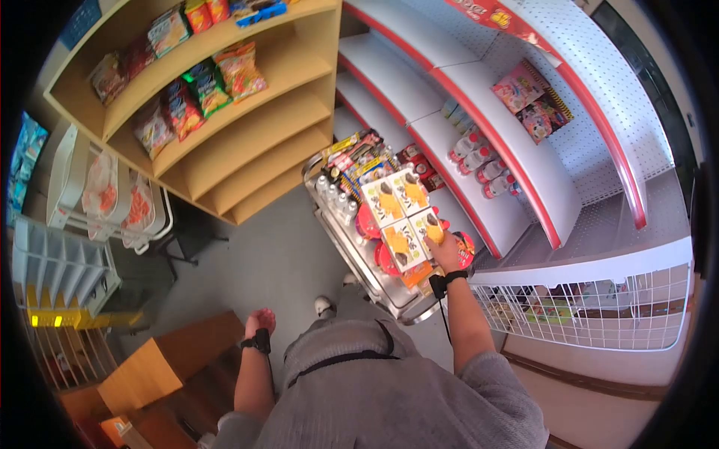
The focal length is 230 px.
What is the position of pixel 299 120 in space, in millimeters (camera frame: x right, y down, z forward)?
(-294, -494, 1036)

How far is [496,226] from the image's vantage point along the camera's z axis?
84.5cm

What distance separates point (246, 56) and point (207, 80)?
171 millimetres

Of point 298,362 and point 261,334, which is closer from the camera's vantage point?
point 298,362

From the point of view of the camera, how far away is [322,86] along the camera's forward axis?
919mm

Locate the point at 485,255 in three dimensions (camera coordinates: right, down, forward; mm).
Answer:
(698, 190, 1122)

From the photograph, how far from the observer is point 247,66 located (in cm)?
61.3

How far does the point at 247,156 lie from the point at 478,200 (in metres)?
1.087

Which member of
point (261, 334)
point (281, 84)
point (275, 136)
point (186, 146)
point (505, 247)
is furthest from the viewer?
point (275, 136)

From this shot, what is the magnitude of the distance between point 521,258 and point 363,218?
0.735 meters

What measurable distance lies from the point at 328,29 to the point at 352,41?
18.51 inches

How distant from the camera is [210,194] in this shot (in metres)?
1.063

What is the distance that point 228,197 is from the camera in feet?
3.874

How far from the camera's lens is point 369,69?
94.4cm

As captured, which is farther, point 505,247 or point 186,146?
point 505,247

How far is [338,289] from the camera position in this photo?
1.495 metres

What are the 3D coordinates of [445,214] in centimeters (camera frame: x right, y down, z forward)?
(43.7, -3.2, 111.2)

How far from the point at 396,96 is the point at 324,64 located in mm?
358

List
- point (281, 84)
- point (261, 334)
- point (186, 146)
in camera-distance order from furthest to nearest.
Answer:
point (281, 84) → point (186, 146) → point (261, 334)

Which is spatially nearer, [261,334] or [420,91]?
[261,334]

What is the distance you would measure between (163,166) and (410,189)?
35.99 inches

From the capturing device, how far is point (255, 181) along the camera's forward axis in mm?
1214

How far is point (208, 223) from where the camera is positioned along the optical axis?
4.455 ft
